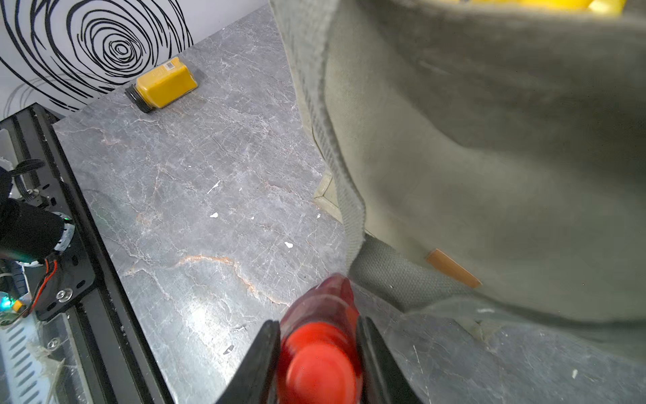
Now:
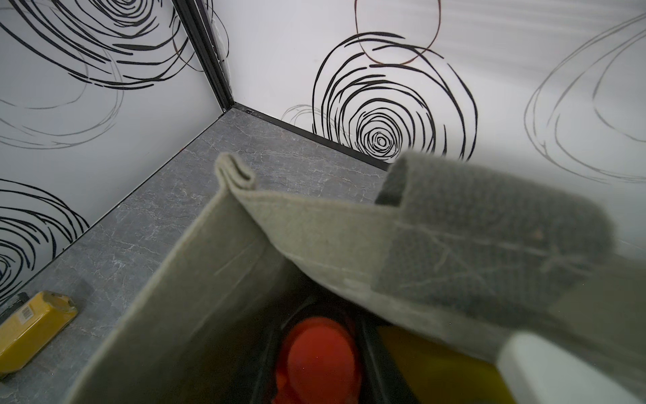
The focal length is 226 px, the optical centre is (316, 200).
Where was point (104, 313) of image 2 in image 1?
[216, 90]
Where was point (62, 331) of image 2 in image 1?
[186, 95]
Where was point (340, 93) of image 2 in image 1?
out of view
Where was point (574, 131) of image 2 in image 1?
out of view
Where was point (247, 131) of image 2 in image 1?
out of view
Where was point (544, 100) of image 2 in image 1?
out of view
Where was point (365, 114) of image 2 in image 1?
out of view
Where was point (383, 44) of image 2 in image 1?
out of view
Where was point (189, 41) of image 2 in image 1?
out of view
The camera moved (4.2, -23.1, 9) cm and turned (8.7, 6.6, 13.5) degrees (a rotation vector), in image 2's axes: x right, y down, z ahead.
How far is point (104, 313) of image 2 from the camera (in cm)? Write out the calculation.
Match in image 1: (216, 90)
Lens distortion: small, but non-square pixels can throw off triangulation
Depth by eye ~ 33.4 cm
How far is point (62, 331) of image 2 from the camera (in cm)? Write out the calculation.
Match in image 1: (186, 95)
Lens distortion: small, but non-square pixels can throw off triangulation
Depth by eye ~ 32.5 cm
